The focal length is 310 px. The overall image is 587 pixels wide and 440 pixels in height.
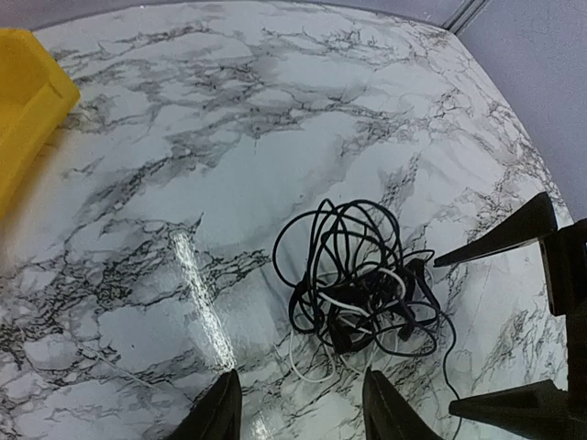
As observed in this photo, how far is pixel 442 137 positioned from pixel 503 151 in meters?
0.15

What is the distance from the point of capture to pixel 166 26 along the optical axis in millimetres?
262

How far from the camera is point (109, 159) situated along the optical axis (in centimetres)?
19.6

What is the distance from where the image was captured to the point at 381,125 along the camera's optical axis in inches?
11.88

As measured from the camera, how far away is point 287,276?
211 millimetres

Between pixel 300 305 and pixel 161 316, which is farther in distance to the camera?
pixel 300 305

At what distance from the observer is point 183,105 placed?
0.764 ft

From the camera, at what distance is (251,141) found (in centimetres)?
24.1

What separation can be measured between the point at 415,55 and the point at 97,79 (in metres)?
0.42

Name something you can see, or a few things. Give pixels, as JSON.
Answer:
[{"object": "cables", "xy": [361, 289]}]

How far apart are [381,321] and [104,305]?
0.19 m

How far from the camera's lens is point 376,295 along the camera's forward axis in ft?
0.67

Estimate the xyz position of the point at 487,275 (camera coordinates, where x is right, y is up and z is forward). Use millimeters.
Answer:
(196, -51, 279)

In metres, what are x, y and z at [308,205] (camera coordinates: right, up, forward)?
(0.007, 0.016, 0.237)

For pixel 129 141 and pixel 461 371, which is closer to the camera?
pixel 129 141

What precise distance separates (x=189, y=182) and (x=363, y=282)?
0.14 metres

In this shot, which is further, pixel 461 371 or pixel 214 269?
pixel 461 371

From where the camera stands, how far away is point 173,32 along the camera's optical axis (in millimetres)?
261
